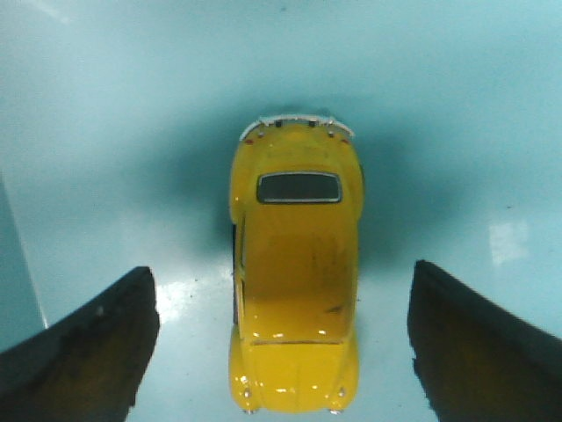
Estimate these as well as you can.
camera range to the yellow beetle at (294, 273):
122 mm.
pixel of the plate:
No plate in view.
